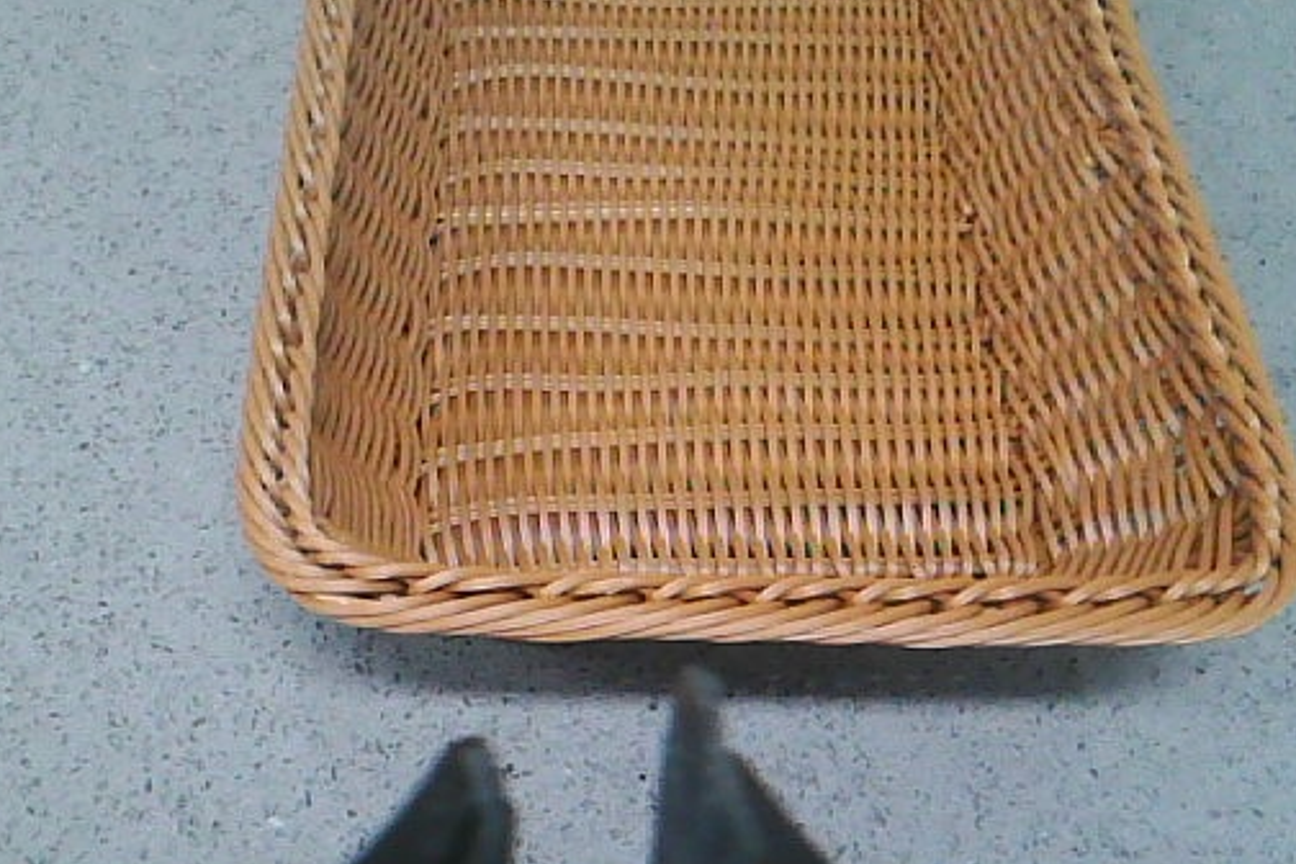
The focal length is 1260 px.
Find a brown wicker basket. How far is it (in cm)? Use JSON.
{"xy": [698, 309], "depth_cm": 37.9}
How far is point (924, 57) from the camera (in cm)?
45.2
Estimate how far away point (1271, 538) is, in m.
0.285
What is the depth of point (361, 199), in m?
0.349
